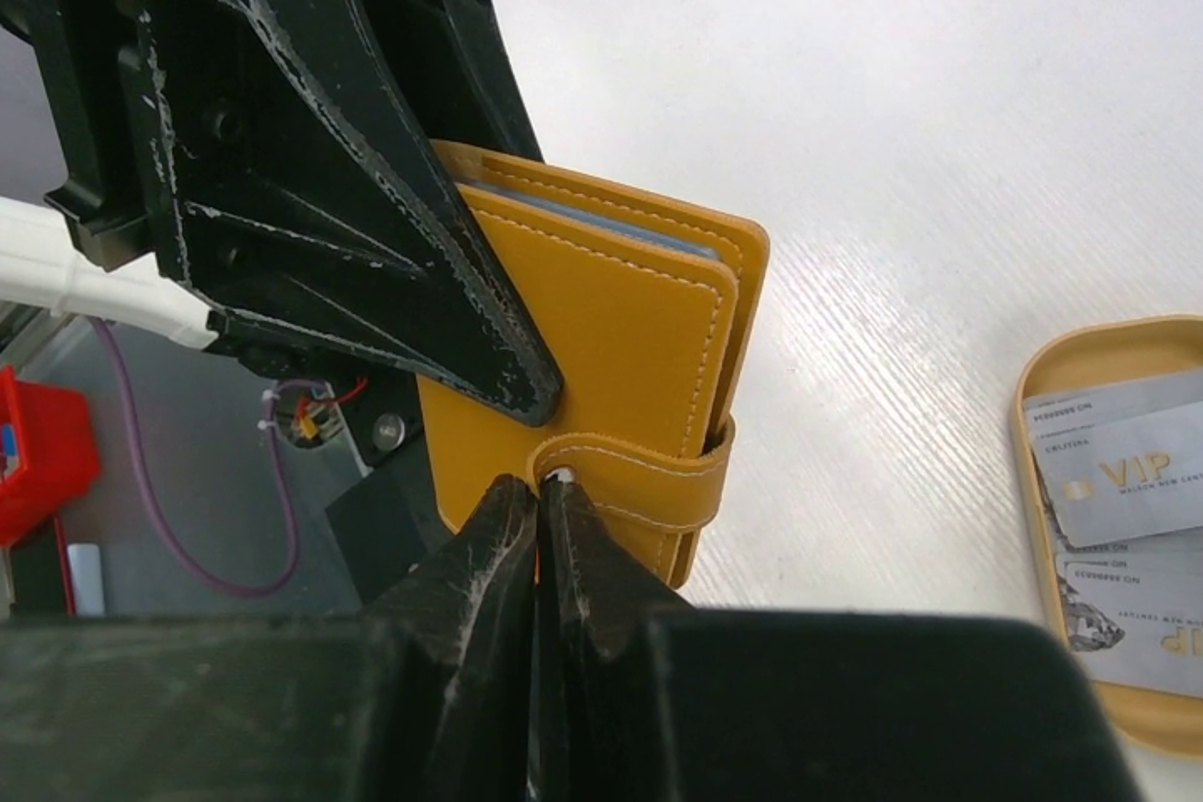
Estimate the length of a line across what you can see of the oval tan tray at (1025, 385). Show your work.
True span ≈ 19.2 cm
Edges: (1137, 321), (1137, 741)
Apparent span = 741 − 321 = 420 px
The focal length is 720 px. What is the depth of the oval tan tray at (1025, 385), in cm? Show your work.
Depth = focal length × true span / apparent span = 720 × 19.2 / 420 = 32.9 cm
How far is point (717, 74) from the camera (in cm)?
49.8
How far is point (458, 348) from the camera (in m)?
0.144
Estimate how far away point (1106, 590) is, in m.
0.341
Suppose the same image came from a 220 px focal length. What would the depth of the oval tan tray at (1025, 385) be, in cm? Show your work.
Depth = focal length × true span / apparent span = 220 × 19.2 / 420 = 10.1 cm
